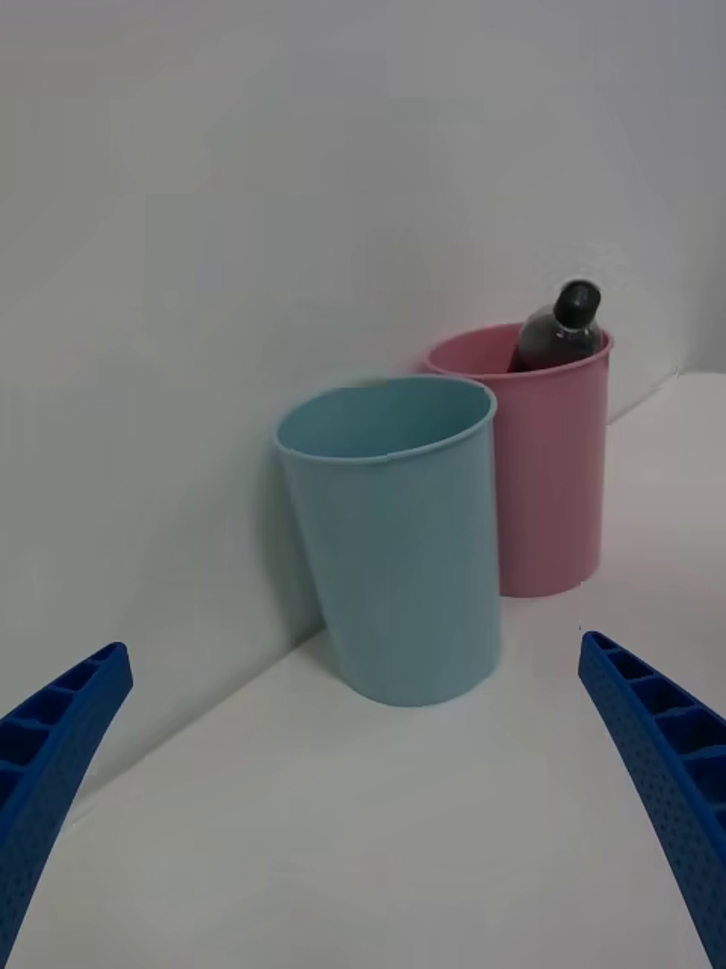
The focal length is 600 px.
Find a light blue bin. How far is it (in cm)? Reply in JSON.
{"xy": [397, 517], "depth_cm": 39.1}
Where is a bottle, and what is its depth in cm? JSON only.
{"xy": [570, 327], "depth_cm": 47.0}
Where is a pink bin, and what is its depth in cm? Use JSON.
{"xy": [548, 442], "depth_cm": 48.7}
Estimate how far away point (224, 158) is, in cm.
40.0
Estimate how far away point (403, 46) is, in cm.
46.8
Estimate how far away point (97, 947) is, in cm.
35.3
